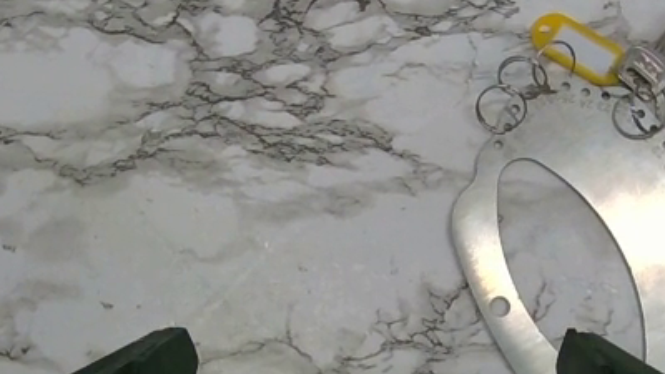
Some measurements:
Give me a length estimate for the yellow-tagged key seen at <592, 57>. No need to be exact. 4 cm.
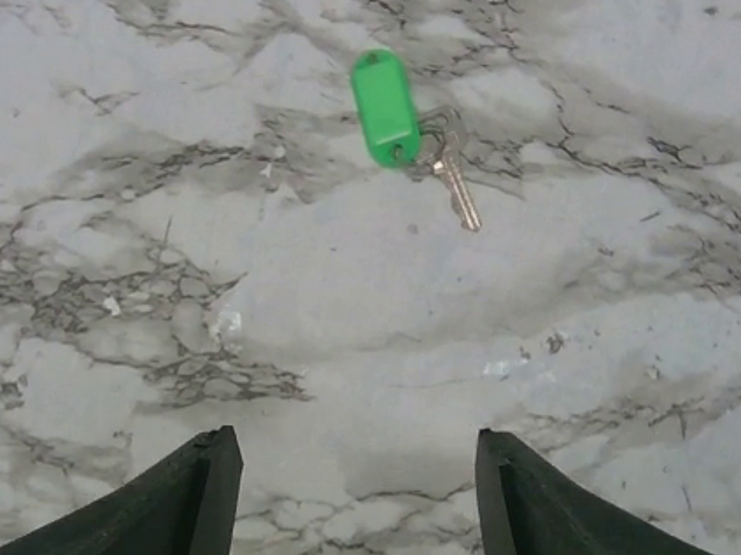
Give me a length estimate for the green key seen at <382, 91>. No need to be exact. 5 cm.
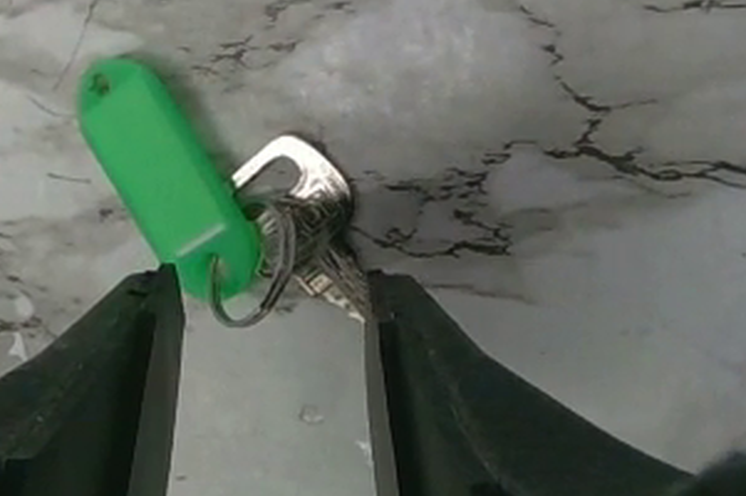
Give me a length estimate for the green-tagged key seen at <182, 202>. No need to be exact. 5 cm.
